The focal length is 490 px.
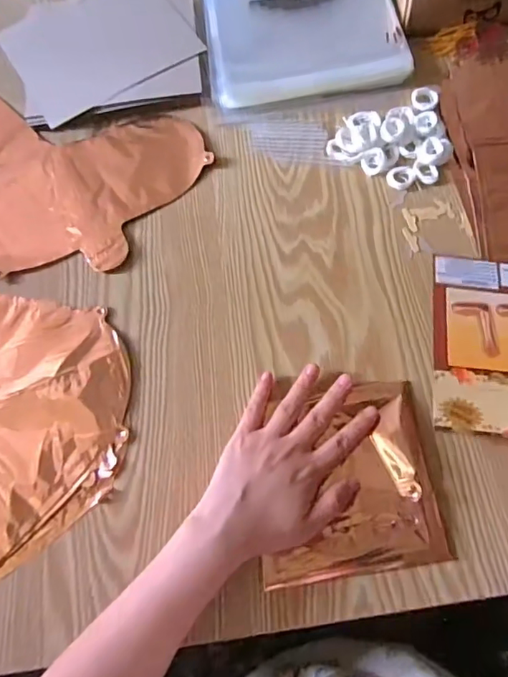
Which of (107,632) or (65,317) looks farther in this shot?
(65,317)

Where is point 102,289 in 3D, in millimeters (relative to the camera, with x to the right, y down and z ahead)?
(-145, -50, 488)

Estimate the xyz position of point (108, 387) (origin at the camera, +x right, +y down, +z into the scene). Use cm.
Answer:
(-12.6, 4.0, 45.6)

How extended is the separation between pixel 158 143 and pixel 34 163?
13.8 centimetres

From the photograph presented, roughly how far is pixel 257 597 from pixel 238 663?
181mm

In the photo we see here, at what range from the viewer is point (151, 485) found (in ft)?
1.431

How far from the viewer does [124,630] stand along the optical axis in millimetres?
347

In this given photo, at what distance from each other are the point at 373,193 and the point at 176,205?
0.667 ft

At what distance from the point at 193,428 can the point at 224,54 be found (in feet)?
1.348

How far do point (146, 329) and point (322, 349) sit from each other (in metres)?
0.165

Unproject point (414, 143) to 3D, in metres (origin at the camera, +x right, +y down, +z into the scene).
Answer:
(0.167, -0.202, 0.477)

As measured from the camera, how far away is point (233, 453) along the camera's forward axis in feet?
1.348

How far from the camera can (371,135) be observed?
478mm

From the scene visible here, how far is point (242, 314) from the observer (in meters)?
0.464

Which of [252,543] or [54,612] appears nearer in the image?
[252,543]

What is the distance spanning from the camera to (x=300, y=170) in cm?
49.8

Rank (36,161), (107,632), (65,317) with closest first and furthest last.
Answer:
1. (107,632)
2. (65,317)
3. (36,161)

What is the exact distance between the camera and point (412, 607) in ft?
1.260

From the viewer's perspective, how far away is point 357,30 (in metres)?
0.517

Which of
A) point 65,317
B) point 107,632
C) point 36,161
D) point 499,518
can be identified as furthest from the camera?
point 36,161

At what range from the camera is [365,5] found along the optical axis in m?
0.520

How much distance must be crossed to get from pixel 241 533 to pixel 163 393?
0.461ft
